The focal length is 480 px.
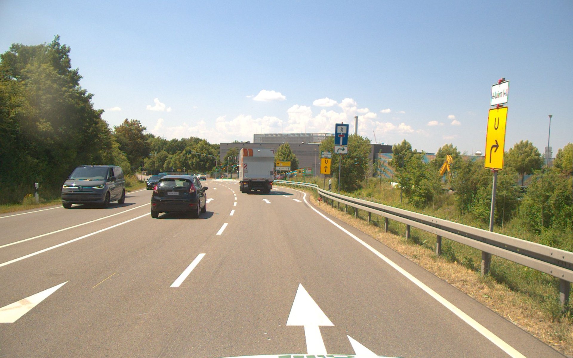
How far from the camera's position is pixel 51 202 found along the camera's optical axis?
25509mm

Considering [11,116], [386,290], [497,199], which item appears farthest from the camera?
[497,199]

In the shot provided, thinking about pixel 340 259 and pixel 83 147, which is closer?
pixel 340 259

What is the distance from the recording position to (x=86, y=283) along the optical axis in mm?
6853

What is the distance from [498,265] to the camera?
766 cm

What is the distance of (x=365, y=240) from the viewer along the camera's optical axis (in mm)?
11648

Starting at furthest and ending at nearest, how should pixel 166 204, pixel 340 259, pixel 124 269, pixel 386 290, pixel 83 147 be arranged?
pixel 83 147 > pixel 166 204 > pixel 340 259 > pixel 124 269 > pixel 386 290

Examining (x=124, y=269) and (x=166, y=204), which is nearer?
(x=124, y=269)

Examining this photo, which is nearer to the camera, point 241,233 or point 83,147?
point 241,233

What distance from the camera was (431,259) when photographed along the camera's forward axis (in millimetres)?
8997

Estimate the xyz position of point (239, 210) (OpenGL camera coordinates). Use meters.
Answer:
(-2.27, -1.43, -21.23)

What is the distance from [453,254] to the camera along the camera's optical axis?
8.92 m

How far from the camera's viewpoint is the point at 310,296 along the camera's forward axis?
6264 millimetres

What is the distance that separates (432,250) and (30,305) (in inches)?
286

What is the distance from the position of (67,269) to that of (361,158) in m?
56.0

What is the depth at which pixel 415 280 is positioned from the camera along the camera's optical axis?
7178 mm

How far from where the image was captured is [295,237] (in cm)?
1192

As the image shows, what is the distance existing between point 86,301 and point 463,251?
7386 millimetres

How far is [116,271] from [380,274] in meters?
4.22

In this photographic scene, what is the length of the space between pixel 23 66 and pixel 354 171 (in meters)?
39.6

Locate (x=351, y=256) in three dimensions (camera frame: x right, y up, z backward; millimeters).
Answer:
(1154, -1476, -9281)

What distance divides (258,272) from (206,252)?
2210mm

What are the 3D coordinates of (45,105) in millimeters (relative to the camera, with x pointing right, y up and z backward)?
(-15663, 4282, -30671)
